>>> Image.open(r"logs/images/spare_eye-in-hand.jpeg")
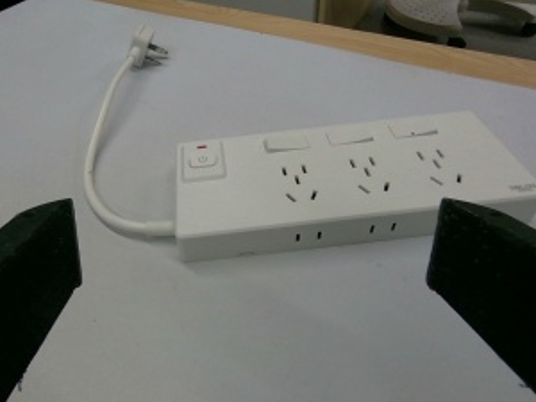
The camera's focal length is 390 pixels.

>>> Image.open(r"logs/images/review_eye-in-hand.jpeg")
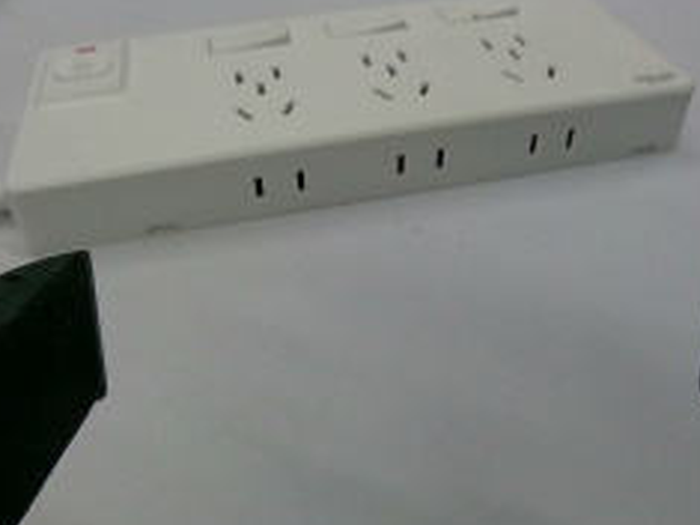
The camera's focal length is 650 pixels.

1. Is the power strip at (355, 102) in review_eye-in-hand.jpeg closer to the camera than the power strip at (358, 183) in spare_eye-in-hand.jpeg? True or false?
true
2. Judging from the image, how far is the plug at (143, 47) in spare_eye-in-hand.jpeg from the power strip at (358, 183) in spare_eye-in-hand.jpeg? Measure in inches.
10.5 inches
